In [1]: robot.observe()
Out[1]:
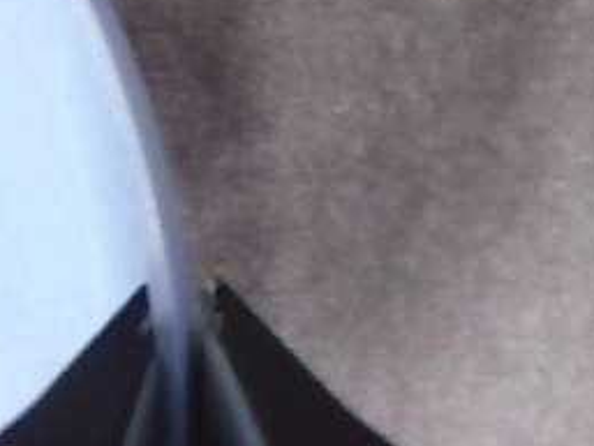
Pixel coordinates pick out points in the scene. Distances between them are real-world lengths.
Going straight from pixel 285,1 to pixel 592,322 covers 0.087 metres.
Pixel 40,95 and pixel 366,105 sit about 0.082 metres from each other.
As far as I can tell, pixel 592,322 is 0.202 metres from the camera.
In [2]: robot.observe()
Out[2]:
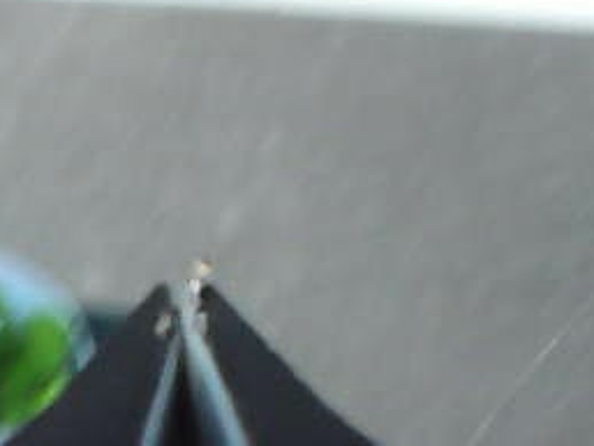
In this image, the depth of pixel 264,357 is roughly 0.110 metres.
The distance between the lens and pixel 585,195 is 0.618 metres.
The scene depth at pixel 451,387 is 0.488 metres.
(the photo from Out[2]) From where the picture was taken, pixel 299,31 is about 0.768 metres away.
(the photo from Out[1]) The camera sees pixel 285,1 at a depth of 0.218 metres.
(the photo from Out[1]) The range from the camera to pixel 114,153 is 0.145 metres.
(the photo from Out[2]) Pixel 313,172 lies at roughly 0.617 metres from the camera.
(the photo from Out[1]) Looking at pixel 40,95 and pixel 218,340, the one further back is pixel 40,95.
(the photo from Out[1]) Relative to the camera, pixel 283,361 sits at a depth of 0.109 metres.
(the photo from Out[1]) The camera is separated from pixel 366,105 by 0.213 metres.
